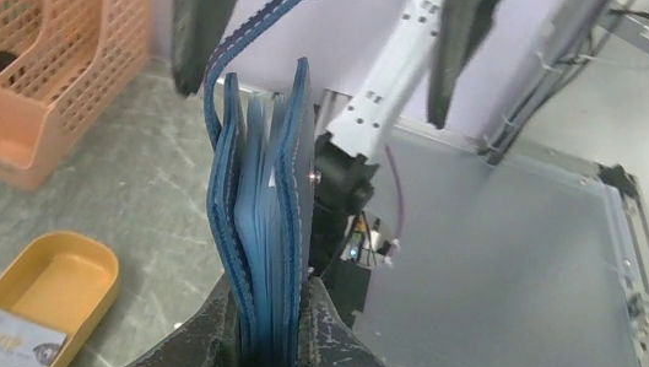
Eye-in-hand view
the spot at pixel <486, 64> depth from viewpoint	0.849 metres.
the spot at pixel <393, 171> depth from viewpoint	0.826 metres.
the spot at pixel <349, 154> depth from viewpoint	0.590 metres.
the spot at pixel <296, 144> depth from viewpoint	0.120 metres.
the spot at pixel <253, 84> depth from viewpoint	0.924 metres.
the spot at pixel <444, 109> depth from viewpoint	0.170 metres.
